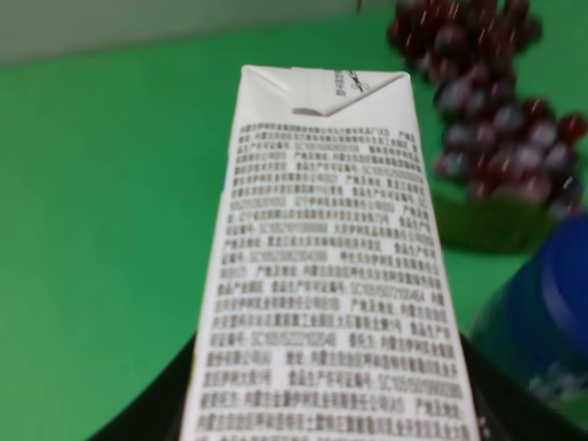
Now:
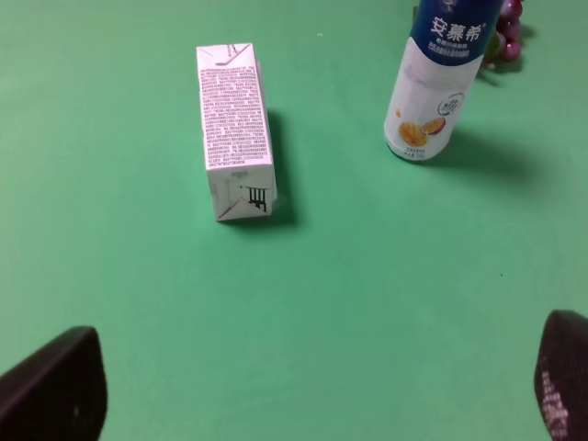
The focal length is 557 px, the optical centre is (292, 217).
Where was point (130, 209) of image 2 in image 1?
out of view
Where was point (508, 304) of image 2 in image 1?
out of view
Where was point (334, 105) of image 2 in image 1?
hidden
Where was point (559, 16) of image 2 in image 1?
out of view
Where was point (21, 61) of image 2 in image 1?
out of view
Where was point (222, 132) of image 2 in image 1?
out of view
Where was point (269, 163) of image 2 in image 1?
out of view
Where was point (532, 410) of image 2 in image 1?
out of view
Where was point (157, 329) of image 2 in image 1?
out of view
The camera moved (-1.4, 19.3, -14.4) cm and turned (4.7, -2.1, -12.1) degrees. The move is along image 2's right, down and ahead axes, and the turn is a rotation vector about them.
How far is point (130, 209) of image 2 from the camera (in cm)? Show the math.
In image 1: out of view, so can't triangulate
Depth ~ 40.0 cm
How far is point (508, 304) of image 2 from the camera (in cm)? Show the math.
In image 1: out of view, so can't triangulate
Depth ~ 37.0 cm
